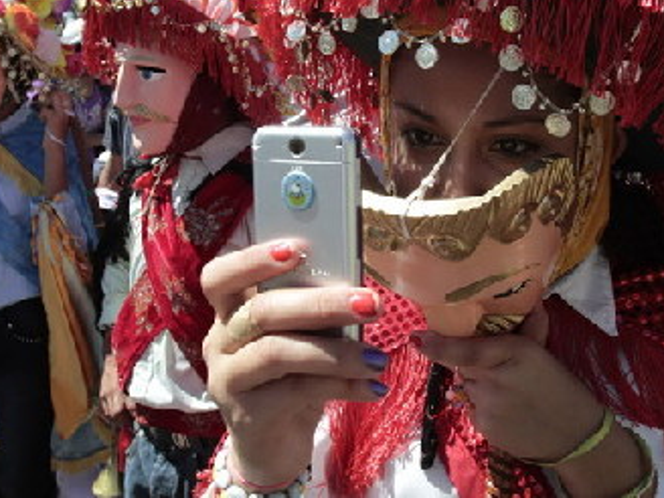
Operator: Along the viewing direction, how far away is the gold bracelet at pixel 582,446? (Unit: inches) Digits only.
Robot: 30.5
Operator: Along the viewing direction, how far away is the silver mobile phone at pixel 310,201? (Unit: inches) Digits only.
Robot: 28.3
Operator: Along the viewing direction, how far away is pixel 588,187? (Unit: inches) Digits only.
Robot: 32.6
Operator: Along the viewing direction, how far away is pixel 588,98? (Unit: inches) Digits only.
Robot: 31.2
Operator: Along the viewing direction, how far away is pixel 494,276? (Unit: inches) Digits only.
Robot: 30.1
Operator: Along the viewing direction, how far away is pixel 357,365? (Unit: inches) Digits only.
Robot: 27.8
